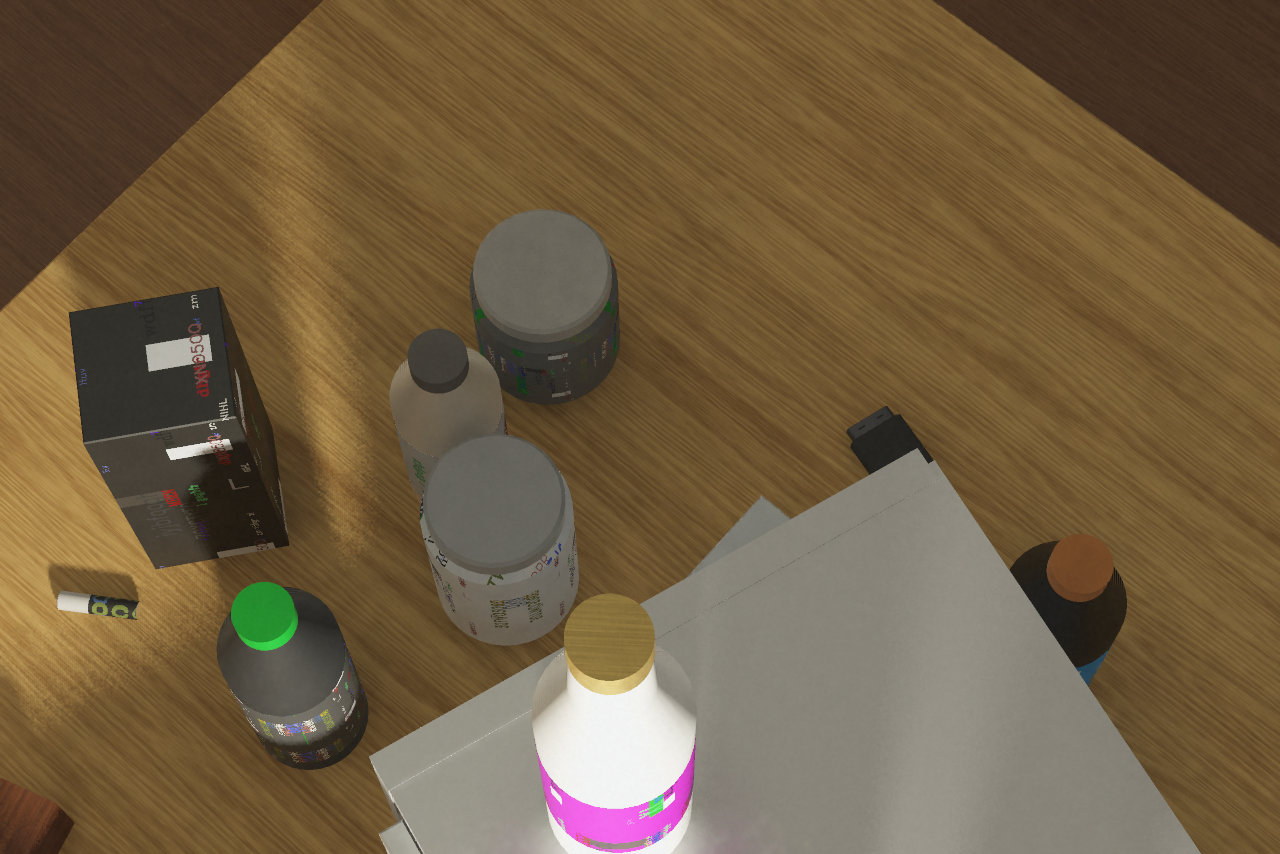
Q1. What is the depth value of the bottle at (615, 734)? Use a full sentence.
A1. The bottle at (615, 734) has a depth from the camera of 88 cm.

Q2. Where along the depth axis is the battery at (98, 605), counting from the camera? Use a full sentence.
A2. The battery at (98, 605) sits 138 cm from the camera.

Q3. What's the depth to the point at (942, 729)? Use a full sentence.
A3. The z-distance from the camera to the point at (942, 729) is 106 cm.

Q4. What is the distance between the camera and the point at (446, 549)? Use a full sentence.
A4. The distance between the lens and the point at (446, 549) is 126 cm.

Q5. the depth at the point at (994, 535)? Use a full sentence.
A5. The point at (994, 535) has a depth from the camera of 140 cm.

